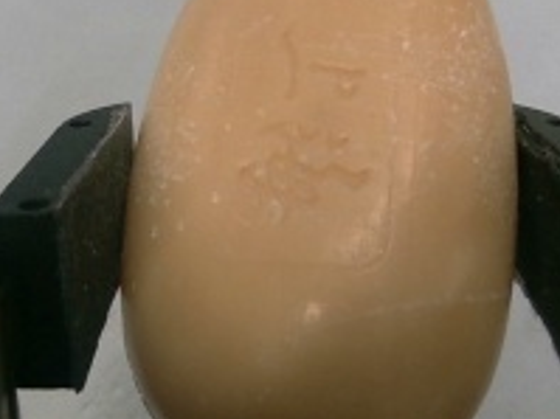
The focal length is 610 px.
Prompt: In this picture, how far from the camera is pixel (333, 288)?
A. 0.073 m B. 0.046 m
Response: A.

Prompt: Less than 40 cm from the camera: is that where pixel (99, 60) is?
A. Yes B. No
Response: A.

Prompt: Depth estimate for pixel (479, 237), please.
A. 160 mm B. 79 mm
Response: B.

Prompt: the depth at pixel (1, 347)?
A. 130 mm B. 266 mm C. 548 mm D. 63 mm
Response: D.

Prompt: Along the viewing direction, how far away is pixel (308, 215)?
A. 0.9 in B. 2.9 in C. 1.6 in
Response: B.

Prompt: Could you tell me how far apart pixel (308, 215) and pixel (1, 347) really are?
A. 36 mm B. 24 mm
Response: A.

